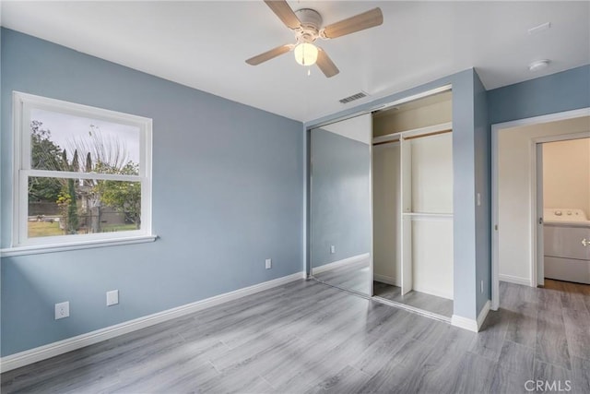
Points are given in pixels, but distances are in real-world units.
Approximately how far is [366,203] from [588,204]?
12.8 feet

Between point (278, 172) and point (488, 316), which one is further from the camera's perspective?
point (278, 172)

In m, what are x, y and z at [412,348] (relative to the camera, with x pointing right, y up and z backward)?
(1.01, -1.30, -2.17)

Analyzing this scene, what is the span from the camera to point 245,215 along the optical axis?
3.40 metres

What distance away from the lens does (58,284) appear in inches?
81.7

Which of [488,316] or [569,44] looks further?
[488,316]

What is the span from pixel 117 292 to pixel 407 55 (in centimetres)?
343

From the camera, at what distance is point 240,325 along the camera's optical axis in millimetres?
2578

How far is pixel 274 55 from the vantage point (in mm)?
1831

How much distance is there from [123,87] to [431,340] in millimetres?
3741

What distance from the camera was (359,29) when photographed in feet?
5.04

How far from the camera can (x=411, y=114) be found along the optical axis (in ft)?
11.7

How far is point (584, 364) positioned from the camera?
1.93m

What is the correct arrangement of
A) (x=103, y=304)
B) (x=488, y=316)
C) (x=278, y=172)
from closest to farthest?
(x=103, y=304), (x=488, y=316), (x=278, y=172)

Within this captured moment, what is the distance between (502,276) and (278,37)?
4607 mm

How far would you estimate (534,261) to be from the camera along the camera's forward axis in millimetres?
3643

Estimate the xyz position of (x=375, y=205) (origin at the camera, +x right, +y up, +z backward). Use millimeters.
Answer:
(1244, -128, -3881)

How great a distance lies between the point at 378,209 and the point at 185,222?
2.71 metres

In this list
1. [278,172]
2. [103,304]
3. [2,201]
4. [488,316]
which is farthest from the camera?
[278,172]

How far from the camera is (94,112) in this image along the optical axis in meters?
2.30

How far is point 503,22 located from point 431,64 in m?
0.60

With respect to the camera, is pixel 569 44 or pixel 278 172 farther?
pixel 278 172

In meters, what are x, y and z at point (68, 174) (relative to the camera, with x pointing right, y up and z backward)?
(-1.96, 0.19, -2.18)
